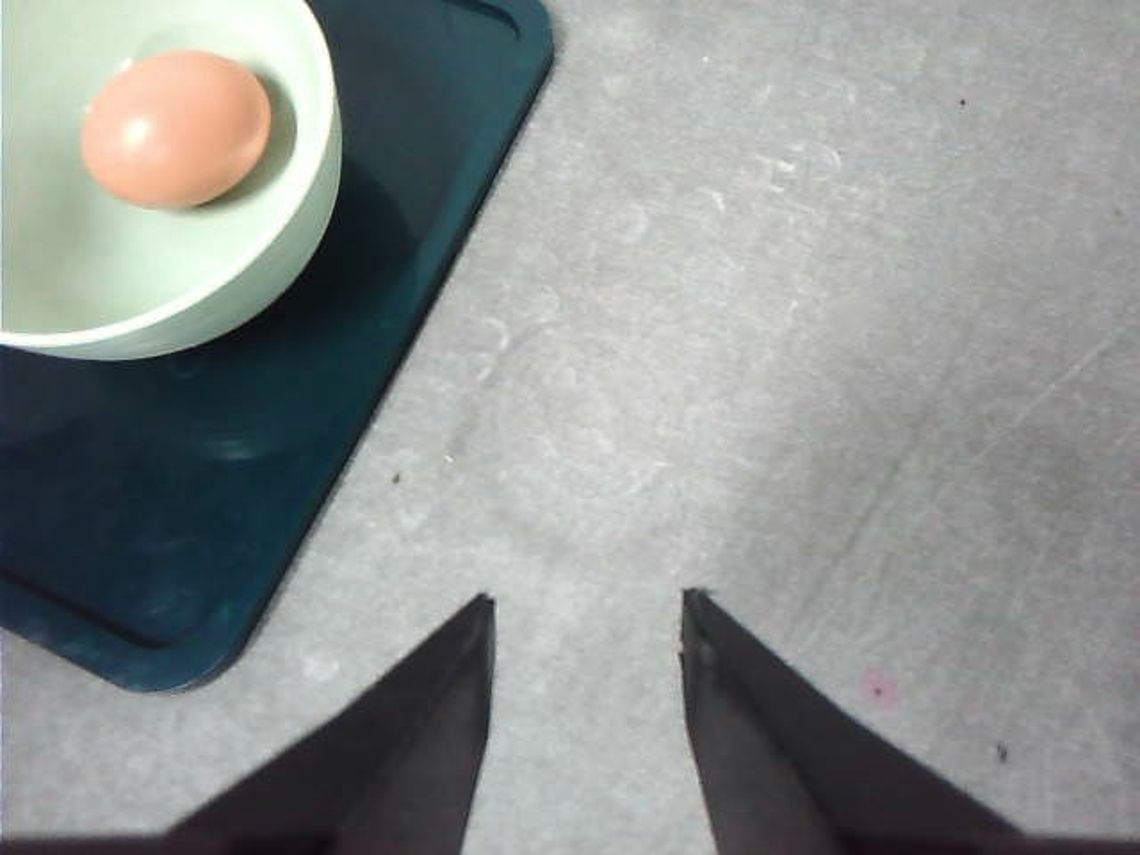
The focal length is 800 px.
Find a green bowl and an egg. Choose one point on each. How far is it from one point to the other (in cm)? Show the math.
Green bowl: at (109, 276), depth ≈ 25.6 cm
Egg: at (175, 129), depth ≈ 24.0 cm
Offset in the image plane ≈ 5.0 cm
Depth offset = 25.6 − 24.0 = 1.6 cm
Straight-line distance = √(offset in the image plane² + depth offset²) = √(5.0² + 1.6²) = 5.2 cm
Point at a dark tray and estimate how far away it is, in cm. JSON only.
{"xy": [164, 481], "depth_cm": 25.3}
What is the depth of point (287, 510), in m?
0.247
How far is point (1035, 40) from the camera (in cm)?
29.6
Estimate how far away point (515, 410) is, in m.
0.261
